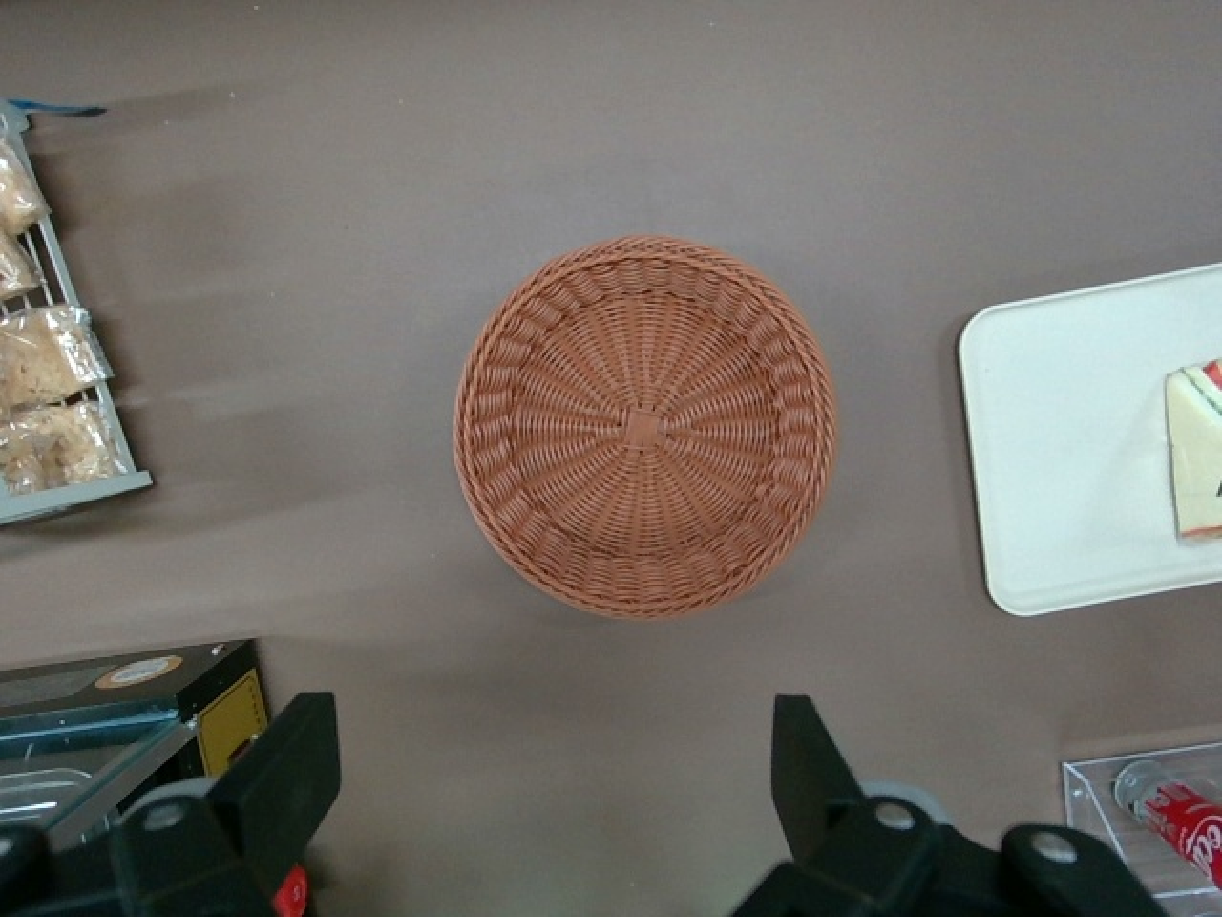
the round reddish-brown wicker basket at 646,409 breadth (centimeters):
29.0
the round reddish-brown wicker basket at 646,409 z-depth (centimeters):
60.5
